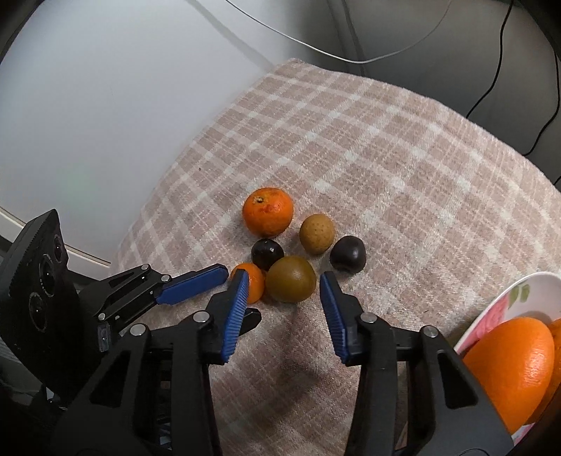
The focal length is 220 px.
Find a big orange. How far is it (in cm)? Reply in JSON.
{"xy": [267, 211], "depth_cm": 14.9}
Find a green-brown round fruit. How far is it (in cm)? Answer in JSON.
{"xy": [291, 279], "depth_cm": 12.7}
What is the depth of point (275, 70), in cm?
27.3
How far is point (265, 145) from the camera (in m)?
0.22
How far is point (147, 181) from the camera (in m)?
0.27
